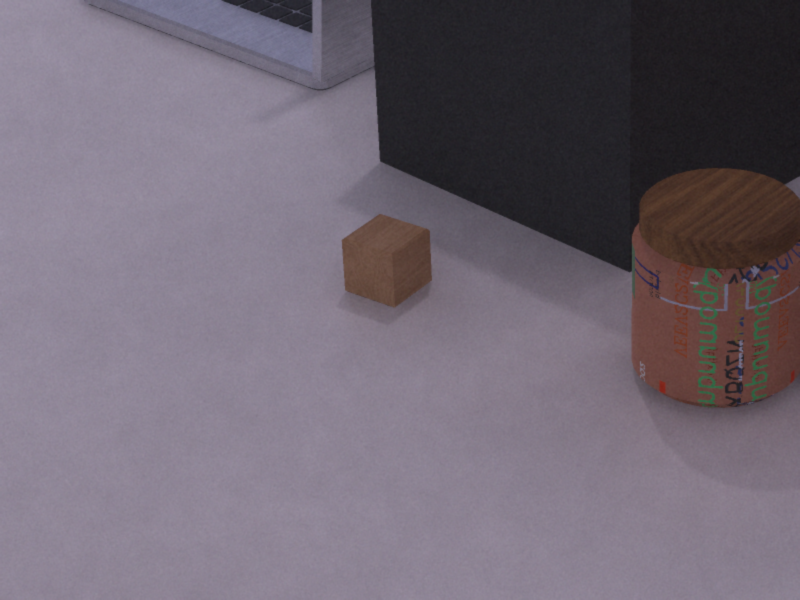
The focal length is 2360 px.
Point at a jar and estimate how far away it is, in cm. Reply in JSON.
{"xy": [717, 287], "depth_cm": 114.0}
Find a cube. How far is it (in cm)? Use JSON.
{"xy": [387, 260], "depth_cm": 126.5}
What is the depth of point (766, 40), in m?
1.314
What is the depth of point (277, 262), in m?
1.328
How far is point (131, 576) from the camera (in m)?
1.085
